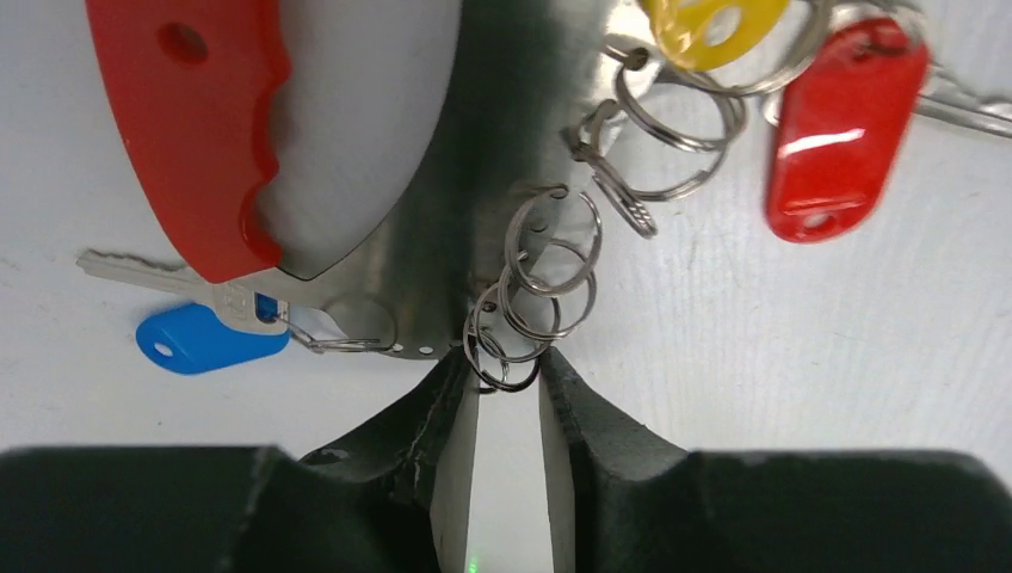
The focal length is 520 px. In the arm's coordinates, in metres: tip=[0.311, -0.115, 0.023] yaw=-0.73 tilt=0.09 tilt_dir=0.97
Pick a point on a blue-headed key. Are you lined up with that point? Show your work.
Blue-headed key: pixel (197, 339)
Going straight down, the gripper lands at: (507, 355)
Offset right in the image: about -0.092 m
Offset up in the image: about 0.002 m
Image right, in the arm's axes = (cos(yaw), sin(yaw)) = (cos(-0.73), sin(-0.73)) = (0.745, -0.667)
Image up, in the arm's axes = (-sin(yaw), cos(yaw)) = (0.667, 0.745)
Move = offset right * image right + offset up * image up = -0.092 * (0.745, -0.667) + 0.002 * (0.667, 0.745) = (-0.067, 0.063) m
Target = tip + move = (0.311, -0.115) + (-0.067, 0.063) = (0.244, -0.052) m
Distance to move = sqrt((-0.067)^2 + 0.063^2) = 0.092 m
Lined up (within 0.02 m)? 0.092 >= 0.02, so no
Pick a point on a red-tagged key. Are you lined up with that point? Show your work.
Red-tagged key: pixel (840, 121)
Going straight down, the gripper lands at: (507, 355)
Offset right in the image: about 0.061 m
Offset up in the image: about 0.075 m
Image right, in the arm's axes = (cos(yaw), sin(yaw)) = (cos(-0.73), sin(-0.73)) = (0.745, -0.667)
Image up, in the arm's axes = (-sin(yaw), cos(yaw)) = (0.667, 0.745)
Move = offset right * image right + offset up * image up = 0.061 * (0.745, -0.667) + 0.075 * (0.667, 0.745) = (0.095, 0.015) m
Target = tip + move = (0.311, -0.115) + (0.095, 0.015) = (0.406, -0.100) m
Distance to move = sqrt(0.095^2 + 0.015^2) = 0.096 m
Lined up (within 0.02 m)? 0.096 >= 0.02, so no
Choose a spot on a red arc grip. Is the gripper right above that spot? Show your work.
Red arc grip: pixel (179, 121)
Going straight down, the gripper lands at: (507, 355)
Offset right in the image: about -0.061 m
Offset up in the image: about 0.074 m
Image right, in the arm's axes = (cos(yaw), sin(yaw)) = (cos(-0.73), sin(-0.73)) = (0.745, -0.667)
Image up, in the arm's axes = (-sin(yaw), cos(yaw)) = (0.667, 0.745)
Move = offset right * image right + offset up * image up = -0.061 * (0.745, -0.667) + 0.074 * (0.667, 0.745) = (0.004, 0.096) m
Target = tip + move = (0.311, -0.115) + (0.004, 0.096) = (0.315, -0.019) m
Distance to move = sqrt(0.004^2 + 0.096^2) = 0.096 m
Lined up (within 0.02 m)? 0.096 >= 0.02, so no
